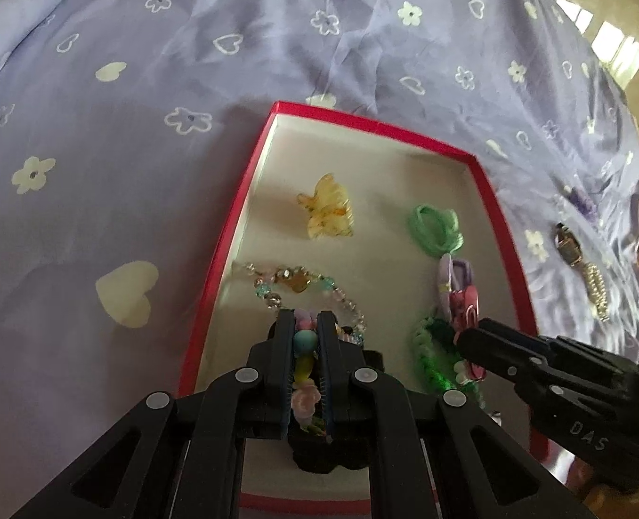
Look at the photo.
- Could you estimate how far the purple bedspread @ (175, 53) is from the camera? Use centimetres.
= 24.2
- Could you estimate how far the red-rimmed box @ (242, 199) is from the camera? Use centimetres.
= 17.0
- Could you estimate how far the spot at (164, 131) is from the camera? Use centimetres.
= 19.2
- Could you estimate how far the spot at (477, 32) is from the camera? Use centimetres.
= 32.6
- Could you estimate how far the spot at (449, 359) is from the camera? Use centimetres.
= 15.4
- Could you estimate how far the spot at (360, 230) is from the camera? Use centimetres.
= 20.2
